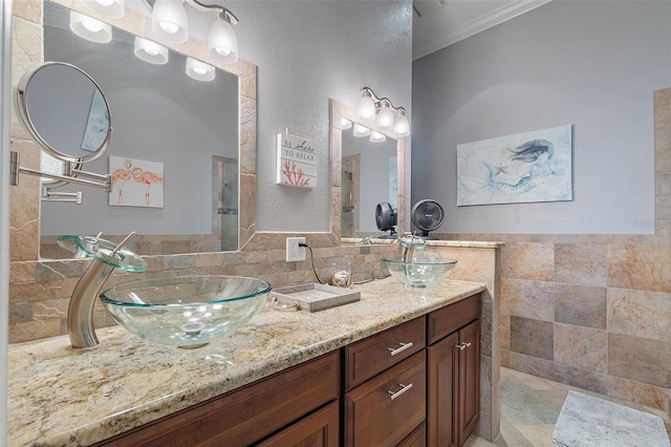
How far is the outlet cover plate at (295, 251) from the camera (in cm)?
159.6
